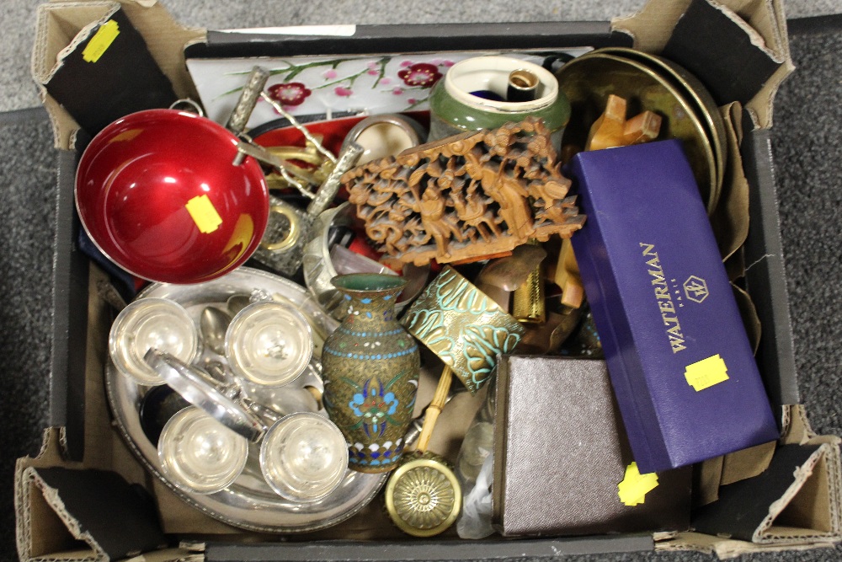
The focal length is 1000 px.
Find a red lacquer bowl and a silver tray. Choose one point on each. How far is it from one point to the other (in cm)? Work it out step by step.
Red lacquer bowl: at (170, 197), depth ≈ 61.0 cm
Silver tray: at (249, 484), depth ≈ 59.2 cm
Offset in the image plane ≈ 17.9 cm
Depth offset = 61.0 - 59.2 = 1.8 cm
Total distance = √(offset in the image plane² + depth offset²) = √(17.9² + 1.8²) = 18.0 cm
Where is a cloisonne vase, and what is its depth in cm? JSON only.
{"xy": [370, 372], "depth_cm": 53.9}
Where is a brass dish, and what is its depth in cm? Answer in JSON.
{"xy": [640, 98], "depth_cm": 58.5}
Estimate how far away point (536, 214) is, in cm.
54.7
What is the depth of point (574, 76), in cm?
60.4
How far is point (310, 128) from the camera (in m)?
0.641
